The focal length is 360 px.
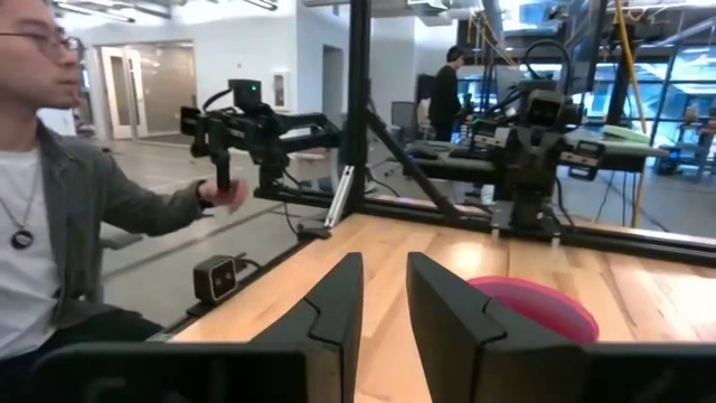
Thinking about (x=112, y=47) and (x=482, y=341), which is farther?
(x=112, y=47)

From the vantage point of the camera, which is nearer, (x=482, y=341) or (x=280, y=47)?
(x=482, y=341)

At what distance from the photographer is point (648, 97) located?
3.942 metres

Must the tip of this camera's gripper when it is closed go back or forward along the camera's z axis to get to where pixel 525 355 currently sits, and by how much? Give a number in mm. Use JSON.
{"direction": "back", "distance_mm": 59}

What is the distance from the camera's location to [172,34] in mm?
4742

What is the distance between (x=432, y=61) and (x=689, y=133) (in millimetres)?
2926

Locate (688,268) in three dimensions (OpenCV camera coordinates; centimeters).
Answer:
(56.6, 11.0, 61.2)

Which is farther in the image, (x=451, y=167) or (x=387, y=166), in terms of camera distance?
(x=451, y=167)

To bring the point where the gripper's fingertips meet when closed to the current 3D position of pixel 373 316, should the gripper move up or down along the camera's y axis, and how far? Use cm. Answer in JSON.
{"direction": "down", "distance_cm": 11.7}

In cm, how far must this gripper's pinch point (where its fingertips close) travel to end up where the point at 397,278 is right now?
43.9

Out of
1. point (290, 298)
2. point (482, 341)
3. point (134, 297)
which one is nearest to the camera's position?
point (482, 341)

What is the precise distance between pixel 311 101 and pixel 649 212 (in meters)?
4.203

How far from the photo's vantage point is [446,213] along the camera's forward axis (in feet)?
2.504

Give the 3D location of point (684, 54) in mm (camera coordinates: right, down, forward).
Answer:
(3445, -1566, 3781)

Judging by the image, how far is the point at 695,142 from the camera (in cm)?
389.5

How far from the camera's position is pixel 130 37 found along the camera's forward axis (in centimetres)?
469.1

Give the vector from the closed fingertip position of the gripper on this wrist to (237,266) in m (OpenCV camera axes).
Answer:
(-0.167, 0.065, 0.370)

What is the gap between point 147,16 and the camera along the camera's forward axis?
15.286 ft

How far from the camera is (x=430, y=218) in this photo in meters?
0.773

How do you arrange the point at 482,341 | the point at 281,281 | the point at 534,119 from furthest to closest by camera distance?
the point at 534,119 > the point at 281,281 > the point at 482,341

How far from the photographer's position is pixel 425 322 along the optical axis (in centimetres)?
9.0

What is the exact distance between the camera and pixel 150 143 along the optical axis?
16.629 feet

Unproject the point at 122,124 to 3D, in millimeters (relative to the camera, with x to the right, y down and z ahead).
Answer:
(-3154, -1063, 4865)

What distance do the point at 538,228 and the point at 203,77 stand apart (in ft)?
16.911

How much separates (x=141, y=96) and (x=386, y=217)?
17.041 feet

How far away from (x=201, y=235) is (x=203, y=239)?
0.275ft

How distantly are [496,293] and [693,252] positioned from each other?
53.1 centimetres
